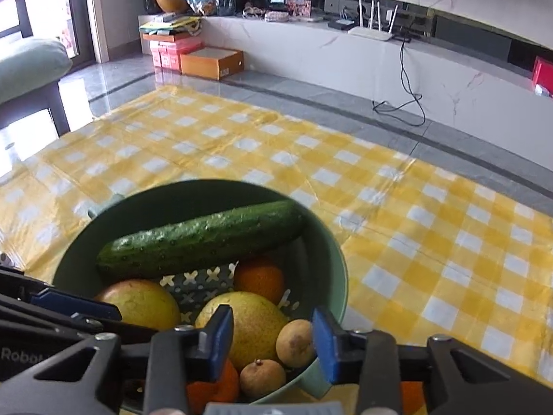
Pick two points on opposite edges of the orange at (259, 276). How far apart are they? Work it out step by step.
Physical size ≈ 4.0 cm
Edges: (236, 268), (284, 286)
Size in pixels = √((284 − 236)² + (286 − 268)²) = 51 px
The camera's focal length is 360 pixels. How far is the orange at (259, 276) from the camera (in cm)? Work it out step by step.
Depth = focal length × physical size / size in pixels = 360 × 4.0 / 51 = 28.2 cm
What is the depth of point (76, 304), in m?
0.179
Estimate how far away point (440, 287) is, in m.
0.315
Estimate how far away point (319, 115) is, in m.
1.500
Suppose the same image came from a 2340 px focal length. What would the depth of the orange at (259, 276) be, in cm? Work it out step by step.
Depth = focal length × physical size / size in pixels = 2340 × 4.0 / 51 = 183.5 cm
